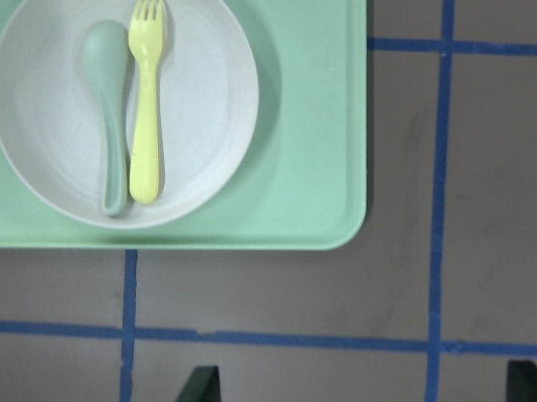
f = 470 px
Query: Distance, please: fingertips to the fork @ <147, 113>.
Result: 11.1 inches
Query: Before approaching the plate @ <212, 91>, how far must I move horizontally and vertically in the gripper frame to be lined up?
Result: 4.0 inches to the left / 4.9 inches up
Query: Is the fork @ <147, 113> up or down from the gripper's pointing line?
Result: up
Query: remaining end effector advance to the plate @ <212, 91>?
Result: 8.7 inches
